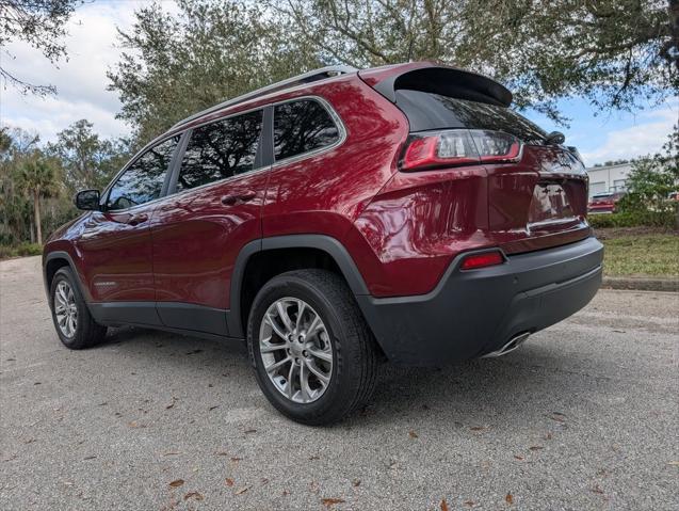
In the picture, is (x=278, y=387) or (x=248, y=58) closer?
(x=278, y=387)

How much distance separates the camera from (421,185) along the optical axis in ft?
7.48

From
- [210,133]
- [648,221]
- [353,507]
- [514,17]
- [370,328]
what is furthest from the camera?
[648,221]

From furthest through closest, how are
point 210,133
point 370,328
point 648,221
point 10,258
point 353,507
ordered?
1. point 10,258
2. point 648,221
3. point 210,133
4. point 370,328
5. point 353,507

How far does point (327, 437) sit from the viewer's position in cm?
260

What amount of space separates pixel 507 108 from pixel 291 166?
138 centimetres

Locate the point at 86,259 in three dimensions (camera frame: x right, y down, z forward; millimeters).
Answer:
(-2240, 38, 4504)

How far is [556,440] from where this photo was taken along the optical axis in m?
2.43

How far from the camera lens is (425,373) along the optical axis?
344 centimetres

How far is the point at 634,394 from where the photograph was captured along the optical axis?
295 centimetres

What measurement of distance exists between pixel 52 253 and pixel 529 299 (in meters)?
4.57

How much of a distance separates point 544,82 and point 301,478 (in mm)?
11834

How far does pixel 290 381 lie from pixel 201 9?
14864 mm

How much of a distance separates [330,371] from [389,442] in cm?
45

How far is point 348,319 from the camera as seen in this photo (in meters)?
2.51

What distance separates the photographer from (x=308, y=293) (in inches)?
103

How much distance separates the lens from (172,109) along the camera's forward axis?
14953mm

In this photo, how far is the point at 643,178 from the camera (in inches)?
539

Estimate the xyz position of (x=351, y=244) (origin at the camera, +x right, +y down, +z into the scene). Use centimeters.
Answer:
(6, -5, 245)

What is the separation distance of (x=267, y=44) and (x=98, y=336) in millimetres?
11159

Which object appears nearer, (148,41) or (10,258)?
(148,41)

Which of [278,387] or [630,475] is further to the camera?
[278,387]

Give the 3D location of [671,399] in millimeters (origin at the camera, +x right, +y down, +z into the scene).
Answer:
(1861, 808, 2852)
